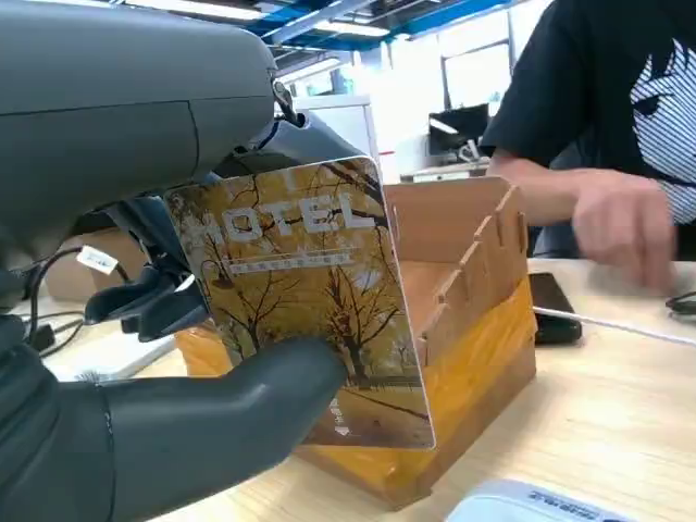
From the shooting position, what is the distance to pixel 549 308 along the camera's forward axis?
0.372 m

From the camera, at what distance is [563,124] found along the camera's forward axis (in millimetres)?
604

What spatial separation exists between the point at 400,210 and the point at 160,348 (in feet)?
0.924

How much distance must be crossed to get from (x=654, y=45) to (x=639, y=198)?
293 mm

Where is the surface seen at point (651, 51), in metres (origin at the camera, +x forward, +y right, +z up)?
(0.566, 0.367, 0.253)

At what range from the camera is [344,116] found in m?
0.658

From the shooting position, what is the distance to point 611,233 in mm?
399

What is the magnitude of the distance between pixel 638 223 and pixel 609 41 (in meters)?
0.314

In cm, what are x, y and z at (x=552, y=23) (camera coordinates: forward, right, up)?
(60.1, 26.2, 30.4)

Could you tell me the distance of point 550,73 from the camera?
59.6 centimetres

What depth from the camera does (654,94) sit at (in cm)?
57.8

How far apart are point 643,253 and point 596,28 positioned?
0.342 meters

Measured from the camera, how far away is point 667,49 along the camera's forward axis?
561 mm

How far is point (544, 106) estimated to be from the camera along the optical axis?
1.956 feet
